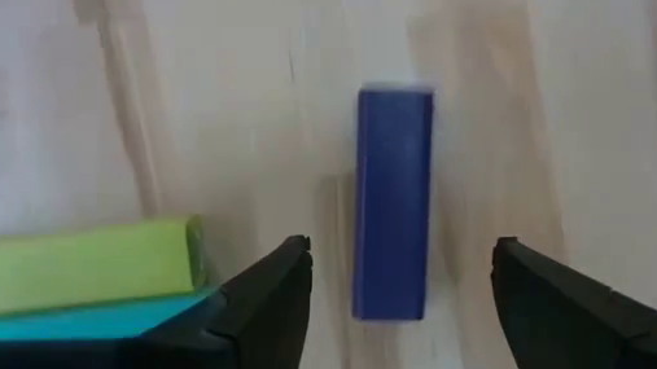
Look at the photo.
Suppose the image is mirrored top-to-bottom; is the cyan block at [90, 321] then positioned lower in it than the purple block at [393, 203]?
1) yes
2) no
-> 2)
Suppose someone pokes the cyan block at [90, 321] so it slides right in the picture; does it go toward the centre or away from the centre of the frame?
1) toward the centre
2) away from the centre
-> 1)
Suppose the purple block at [393, 203] gets towed away from the cyan block at [90, 321]. Which side of the purple block at [393, 203] is at the front, left or right?
1) right
2) left
-> 1)
Trimming the picture from its right side, which would disappear sooner: the purple block at [393, 203] or the yellow-green block at [70, 266]?
1) the purple block
2) the yellow-green block
-> 1)
